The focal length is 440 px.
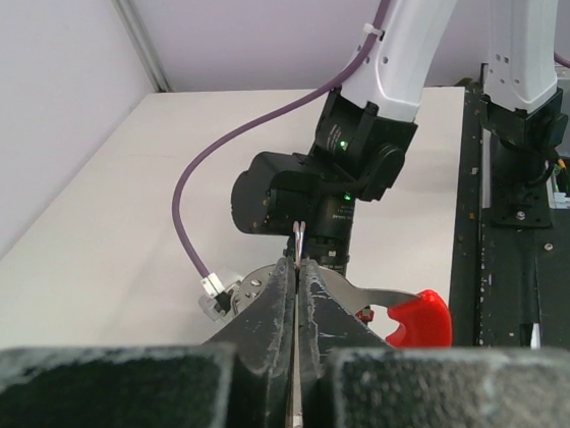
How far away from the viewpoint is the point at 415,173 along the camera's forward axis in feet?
2.18

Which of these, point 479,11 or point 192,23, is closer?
point 479,11

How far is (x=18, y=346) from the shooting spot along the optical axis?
605mm

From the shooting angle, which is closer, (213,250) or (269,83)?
(213,250)

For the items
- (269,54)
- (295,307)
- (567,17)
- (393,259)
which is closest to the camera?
(295,307)

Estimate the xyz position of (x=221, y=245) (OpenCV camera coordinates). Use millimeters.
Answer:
(-93, 46, 651)

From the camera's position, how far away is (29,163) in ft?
2.57

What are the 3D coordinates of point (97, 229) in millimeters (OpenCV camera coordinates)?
(-313, 26, 741)

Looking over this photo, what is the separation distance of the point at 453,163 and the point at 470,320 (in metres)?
0.27

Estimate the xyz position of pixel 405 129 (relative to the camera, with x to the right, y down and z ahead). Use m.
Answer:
(0.105, -0.073, 0.376)

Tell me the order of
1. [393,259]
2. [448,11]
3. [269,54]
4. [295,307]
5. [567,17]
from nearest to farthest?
1. [295,307]
2. [448,11]
3. [393,259]
4. [567,17]
5. [269,54]

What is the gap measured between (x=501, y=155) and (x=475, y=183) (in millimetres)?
62

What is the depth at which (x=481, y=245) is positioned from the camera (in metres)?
0.54

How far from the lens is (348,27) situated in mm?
847

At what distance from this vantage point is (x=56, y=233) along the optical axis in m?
0.76

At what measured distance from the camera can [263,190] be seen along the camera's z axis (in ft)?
1.18

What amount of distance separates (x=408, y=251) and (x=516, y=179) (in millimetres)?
179

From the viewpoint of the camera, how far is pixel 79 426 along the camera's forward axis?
31mm

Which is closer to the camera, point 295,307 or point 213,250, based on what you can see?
point 295,307

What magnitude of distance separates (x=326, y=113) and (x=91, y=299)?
44.9cm

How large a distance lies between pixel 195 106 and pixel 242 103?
0.11 metres

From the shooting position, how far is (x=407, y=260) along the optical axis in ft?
1.83

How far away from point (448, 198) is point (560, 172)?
157 mm
